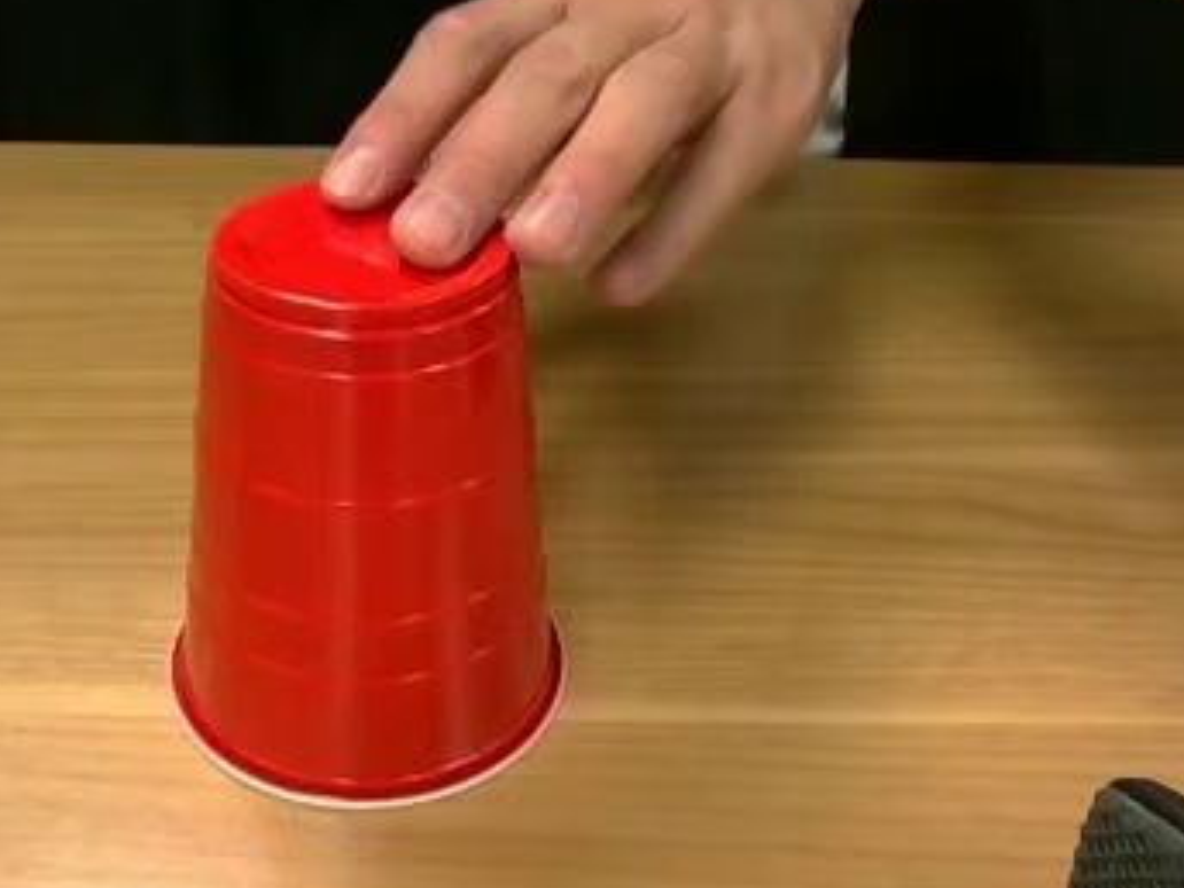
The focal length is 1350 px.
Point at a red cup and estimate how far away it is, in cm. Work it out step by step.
Location: (370, 659)
Edge pixels: (199, 485), (538, 514)
Apparent size = √((538 - 199)² + (514 - 485)²) = 340 px
Actual size ≈ 7.1 cm
Distance = focal length × actual size / apparent size = 1350 × 7.1 / 340 = 28.2 cm
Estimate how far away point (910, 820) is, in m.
0.291
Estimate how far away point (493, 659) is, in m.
0.288
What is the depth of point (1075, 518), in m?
0.385
